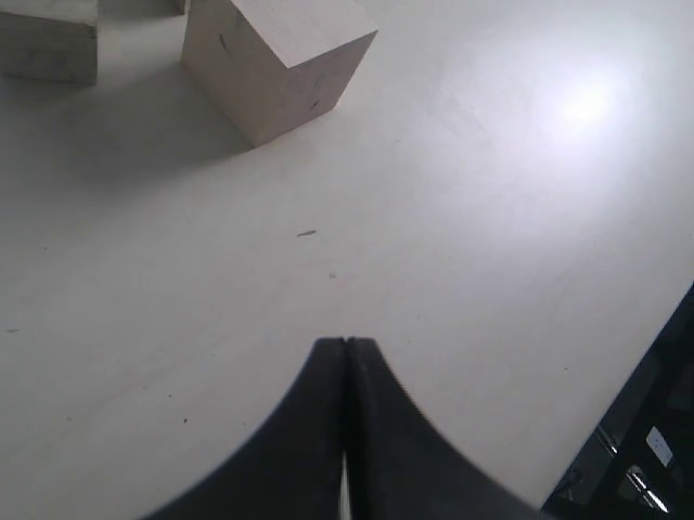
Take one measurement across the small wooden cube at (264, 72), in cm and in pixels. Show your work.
True span ≈ 10.8 cm
Edges: (191, 72), (354, 72)
Span in pixels = 354 − 191 = 163 px
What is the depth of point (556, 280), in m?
0.408
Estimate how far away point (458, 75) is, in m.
0.468
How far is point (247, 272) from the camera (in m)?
0.316
